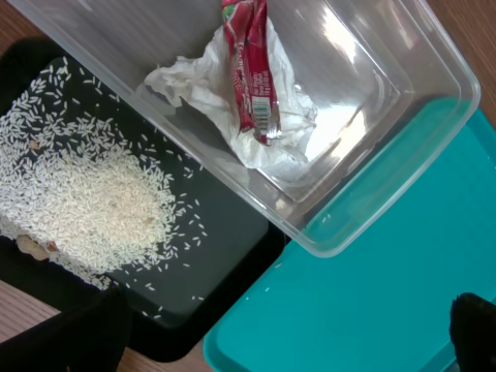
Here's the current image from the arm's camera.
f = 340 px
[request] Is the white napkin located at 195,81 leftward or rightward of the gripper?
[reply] Left
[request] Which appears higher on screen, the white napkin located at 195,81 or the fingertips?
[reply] The white napkin located at 195,81
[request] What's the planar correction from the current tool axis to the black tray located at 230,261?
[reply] 6.7 centimeters to the left, then 15.9 centimeters down
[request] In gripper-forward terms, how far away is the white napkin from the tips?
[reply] Approx. 20.3 centimeters
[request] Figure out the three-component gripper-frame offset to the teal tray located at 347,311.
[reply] 6.7 centimeters to the right, then 24.6 centimeters down, then 23.2 centimeters forward
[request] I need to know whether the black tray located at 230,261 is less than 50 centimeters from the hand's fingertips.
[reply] Yes
